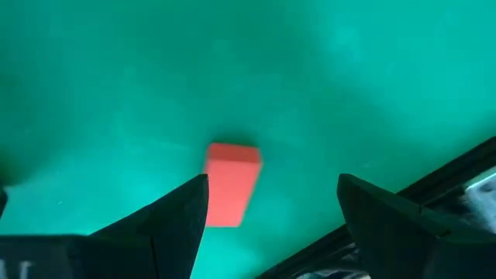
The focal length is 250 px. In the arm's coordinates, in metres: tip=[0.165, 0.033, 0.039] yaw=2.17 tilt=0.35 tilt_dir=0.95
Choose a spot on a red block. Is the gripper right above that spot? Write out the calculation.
Red block: pixel (233, 167)
Going straight down, the gripper lands at: (259, 128)
Gap right in the picture ≈ -0.016 m
Gap up in the picture ≈ -0.015 m
Picture right, in the arm's axes = (cos(yaw), sin(yaw)) = (cos(2.17), sin(2.17)) = (-0.564, 0.826)
Picture up, in the arm's axes = (-sin(yaw), cos(yaw)) = (-0.826, -0.564)
Move = gap right × picture right + gap up × picture up = -0.016 × (-0.564, 0.826) + (-0.015) × (-0.826, -0.564) = (0.021, -0.005) m
Goal = tip + move = (0.165, 0.033) + (0.021, -0.005) = (0.186, 0.028) m
Length of the move = √(0.021² + (-0.005)²) = 0.022 m
Lined up (within 0.02 m)? 0.022 ≥ 0.02, so no
